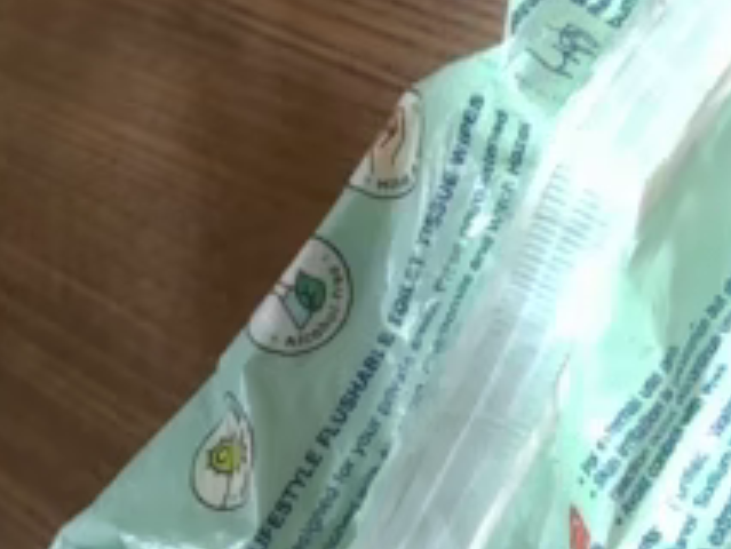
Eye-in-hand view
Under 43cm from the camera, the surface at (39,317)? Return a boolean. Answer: true
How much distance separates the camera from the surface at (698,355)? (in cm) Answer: Around 9.7cm.
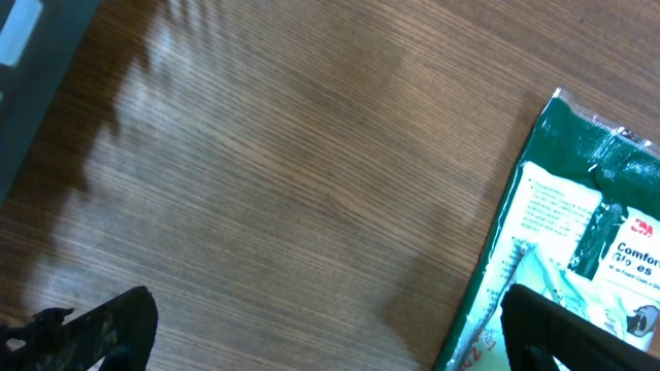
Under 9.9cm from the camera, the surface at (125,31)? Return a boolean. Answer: false
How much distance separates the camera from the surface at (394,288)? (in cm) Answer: Around 19.9cm.
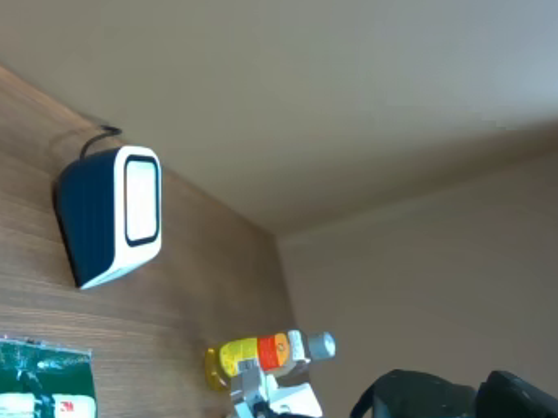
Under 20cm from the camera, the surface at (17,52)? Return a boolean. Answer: false
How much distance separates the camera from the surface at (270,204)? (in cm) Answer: Around 96.8cm.
